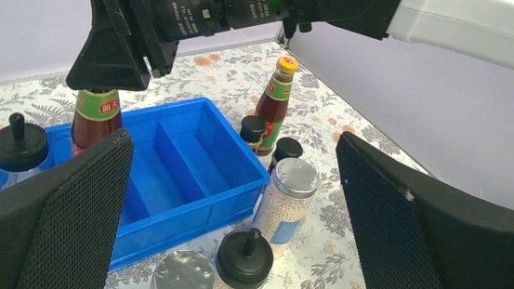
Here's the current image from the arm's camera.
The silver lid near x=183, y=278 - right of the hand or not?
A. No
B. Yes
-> A
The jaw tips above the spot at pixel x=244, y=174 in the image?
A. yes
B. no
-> A
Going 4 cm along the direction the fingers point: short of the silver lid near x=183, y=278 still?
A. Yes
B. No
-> B
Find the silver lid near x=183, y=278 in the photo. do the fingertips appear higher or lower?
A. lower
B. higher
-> B
